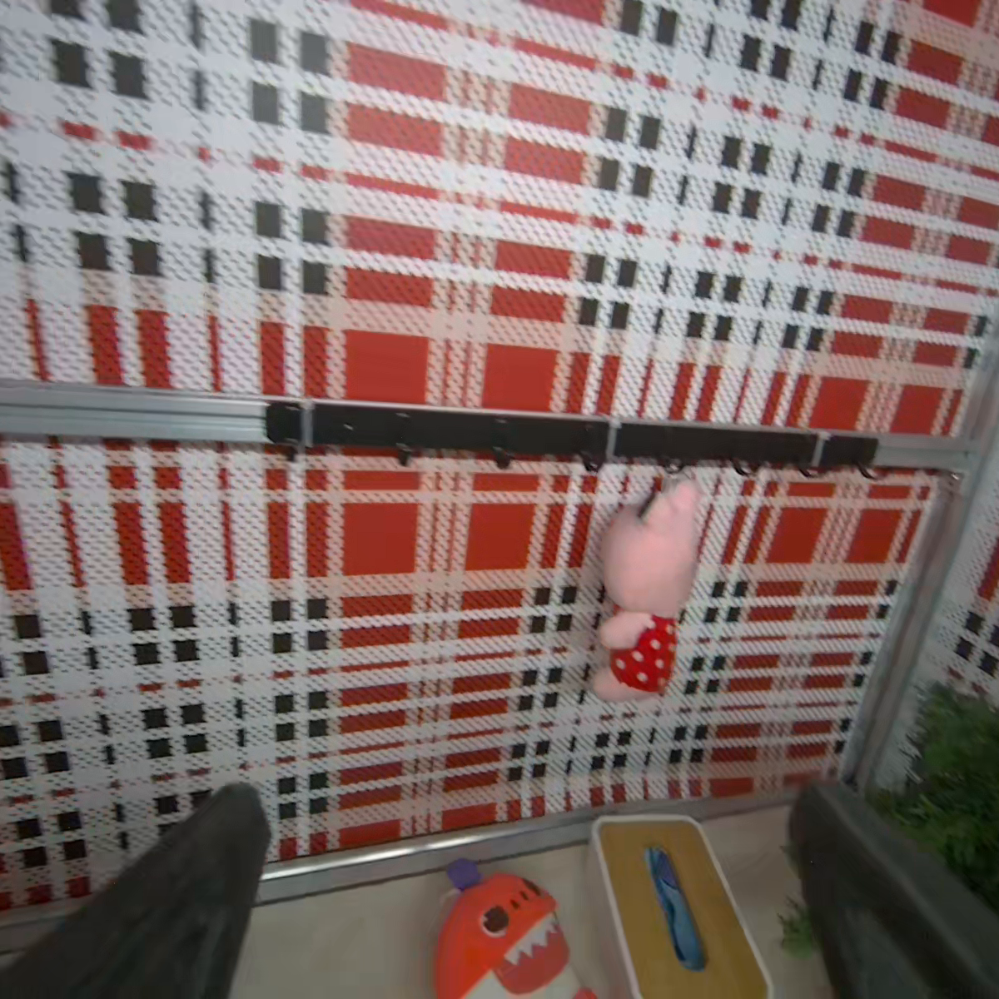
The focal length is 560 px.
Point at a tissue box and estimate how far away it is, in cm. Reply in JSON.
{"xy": [726, 941], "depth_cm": 50.4}
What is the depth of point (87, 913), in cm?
6.8
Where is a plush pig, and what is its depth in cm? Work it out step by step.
Pixel: (653, 535)
Edges: (638, 698), (655, 493)
Apparent size = sqrt((655 - 638)^2 + (698 - 493)^2) = 206 px
Physical size: about 18.8 cm
Distance from the camera = focal length * physical size / apparent size = 560 * 18.8 / 206 = 51.1 cm
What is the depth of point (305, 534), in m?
0.499
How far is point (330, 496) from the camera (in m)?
0.493
